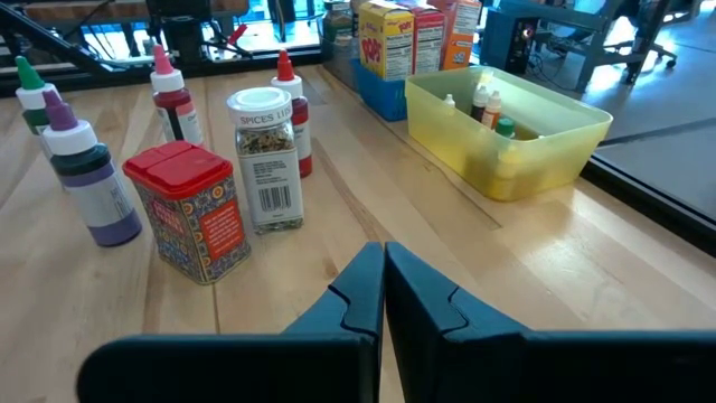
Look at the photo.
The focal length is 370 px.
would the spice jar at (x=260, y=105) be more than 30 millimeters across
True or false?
true

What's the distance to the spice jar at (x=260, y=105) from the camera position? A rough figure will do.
24 centimeters

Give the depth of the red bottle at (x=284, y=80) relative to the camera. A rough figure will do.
32 centimeters

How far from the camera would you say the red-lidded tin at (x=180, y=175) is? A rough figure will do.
22 centimeters

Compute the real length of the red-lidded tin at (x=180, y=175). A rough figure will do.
10 centimeters

